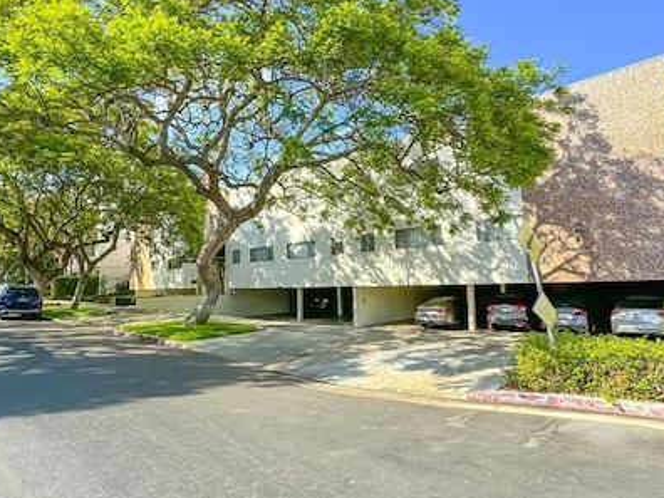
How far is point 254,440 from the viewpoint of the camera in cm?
583

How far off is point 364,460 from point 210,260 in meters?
13.7

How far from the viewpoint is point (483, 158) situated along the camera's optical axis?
1070 centimetres

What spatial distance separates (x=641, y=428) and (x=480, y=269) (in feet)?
36.5

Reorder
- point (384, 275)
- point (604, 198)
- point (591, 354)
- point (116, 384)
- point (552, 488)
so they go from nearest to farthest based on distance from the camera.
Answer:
1. point (552, 488)
2. point (591, 354)
3. point (116, 384)
4. point (604, 198)
5. point (384, 275)

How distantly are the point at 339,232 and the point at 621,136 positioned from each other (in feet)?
36.7

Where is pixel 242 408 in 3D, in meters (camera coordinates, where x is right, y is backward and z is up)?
(-1.33, -7.47, -2.36)

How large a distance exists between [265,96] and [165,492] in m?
9.25

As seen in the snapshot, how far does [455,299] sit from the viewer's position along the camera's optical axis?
18687 millimetres

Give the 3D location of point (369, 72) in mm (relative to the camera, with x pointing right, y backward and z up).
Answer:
(817, -10692, 3814)

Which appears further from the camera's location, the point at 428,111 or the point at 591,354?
the point at 428,111

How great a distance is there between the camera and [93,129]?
47.1 ft

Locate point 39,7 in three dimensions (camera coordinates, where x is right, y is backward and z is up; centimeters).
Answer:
(-593, -997, 490)

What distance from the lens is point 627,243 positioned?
1427 cm

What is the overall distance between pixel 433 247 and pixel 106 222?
19388mm

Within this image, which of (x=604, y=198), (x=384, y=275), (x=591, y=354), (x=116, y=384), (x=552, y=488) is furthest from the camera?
(x=384, y=275)

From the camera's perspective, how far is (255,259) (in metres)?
26.4

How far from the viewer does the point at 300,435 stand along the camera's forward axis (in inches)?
240

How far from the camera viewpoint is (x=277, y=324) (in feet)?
69.9

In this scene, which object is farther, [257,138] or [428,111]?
[257,138]

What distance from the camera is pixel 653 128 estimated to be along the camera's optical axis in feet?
46.6

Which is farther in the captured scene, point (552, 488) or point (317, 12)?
point (317, 12)

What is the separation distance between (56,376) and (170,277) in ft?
88.1
